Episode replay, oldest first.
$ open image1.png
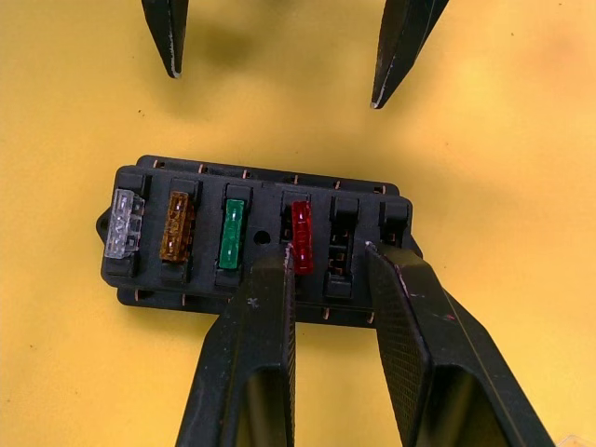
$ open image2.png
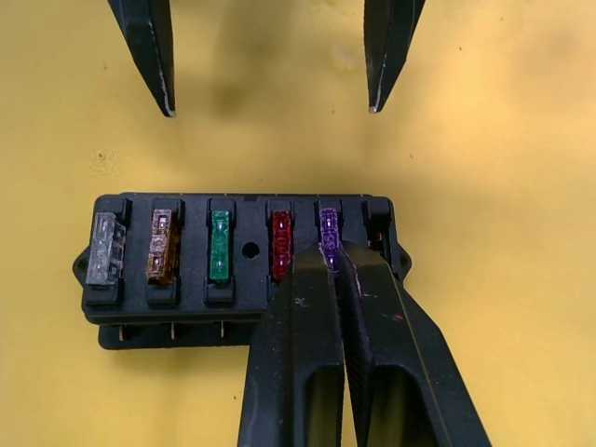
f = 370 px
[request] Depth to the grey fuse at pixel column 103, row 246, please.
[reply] 3.9 inches
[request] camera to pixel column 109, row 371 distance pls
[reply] 4.6 inches
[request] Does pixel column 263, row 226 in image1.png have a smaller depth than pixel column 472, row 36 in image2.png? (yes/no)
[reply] yes
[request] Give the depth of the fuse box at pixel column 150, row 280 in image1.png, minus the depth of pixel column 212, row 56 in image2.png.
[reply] -2.2 inches
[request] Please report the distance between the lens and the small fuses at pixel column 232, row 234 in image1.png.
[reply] 4.0 inches
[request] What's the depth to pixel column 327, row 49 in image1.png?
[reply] 6.0 inches
